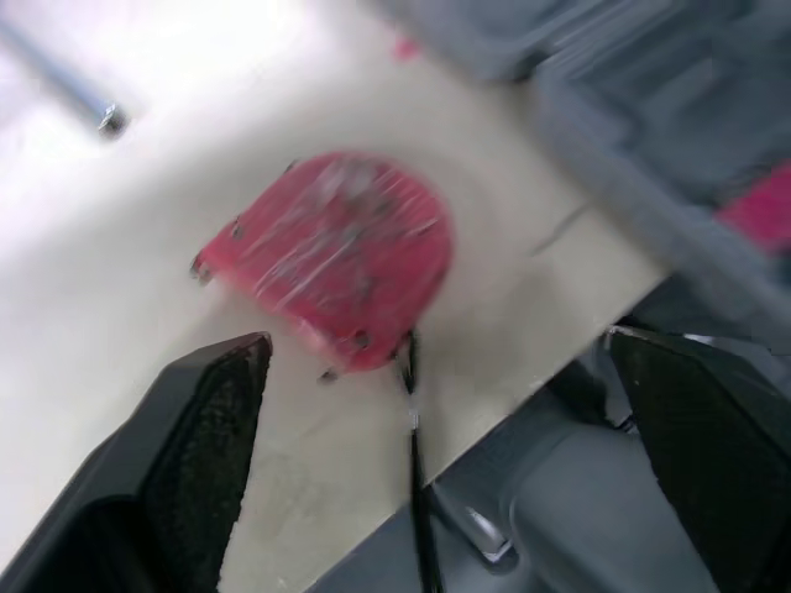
Operator: What depth does the camera see the tape measure at?
Robot: Looks like 128 mm.
Operator: Let me know whether the tape measure exceeds 100 mm in width.
Robot: No
